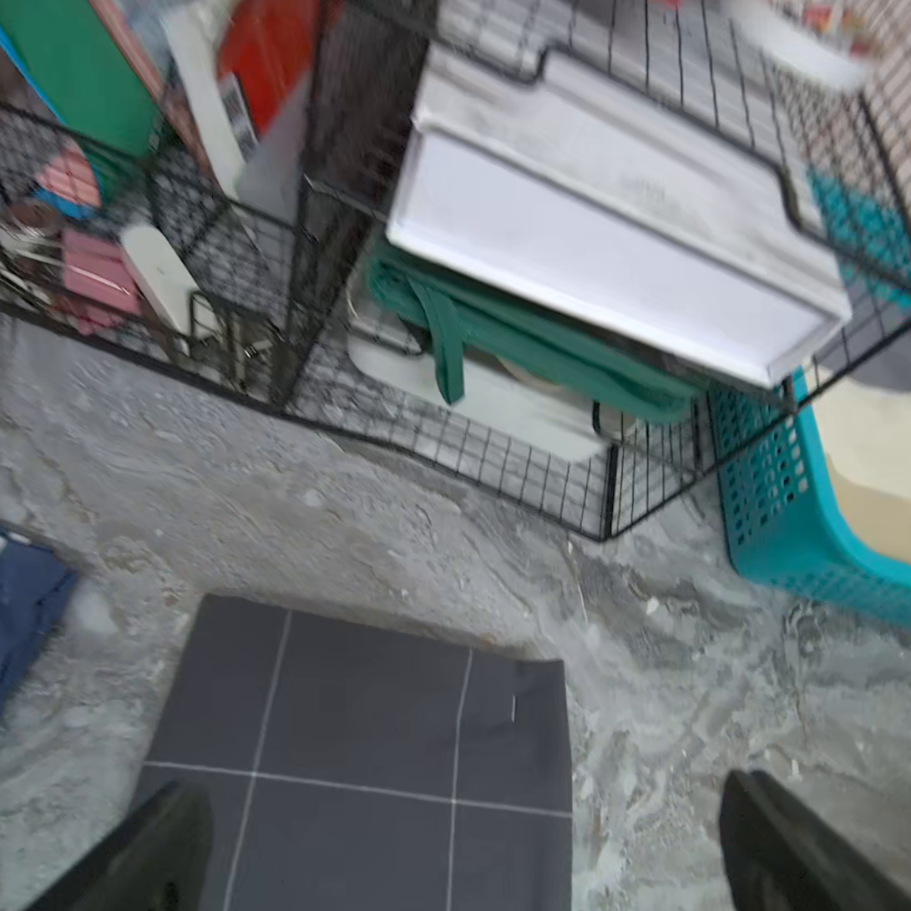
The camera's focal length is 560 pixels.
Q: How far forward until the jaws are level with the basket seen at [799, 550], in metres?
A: 0.205m
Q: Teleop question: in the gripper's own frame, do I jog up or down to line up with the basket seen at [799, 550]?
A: down
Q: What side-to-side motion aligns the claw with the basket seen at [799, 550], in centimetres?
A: 19.0cm right
